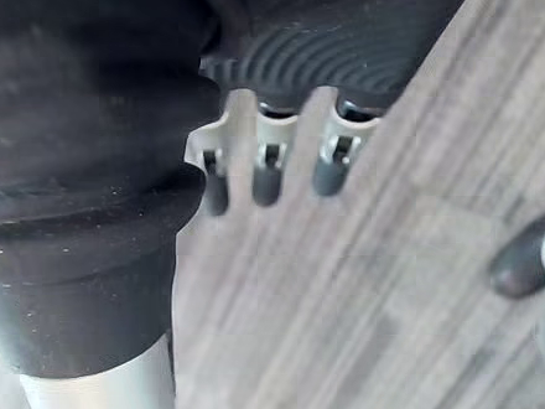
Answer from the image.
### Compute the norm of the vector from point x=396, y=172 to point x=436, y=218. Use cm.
8.3

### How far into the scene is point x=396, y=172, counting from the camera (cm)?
55.0

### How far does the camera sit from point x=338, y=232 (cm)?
57.1

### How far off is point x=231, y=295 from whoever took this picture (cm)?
62.1

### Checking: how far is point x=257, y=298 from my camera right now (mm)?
607

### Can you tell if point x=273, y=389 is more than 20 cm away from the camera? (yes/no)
Yes.

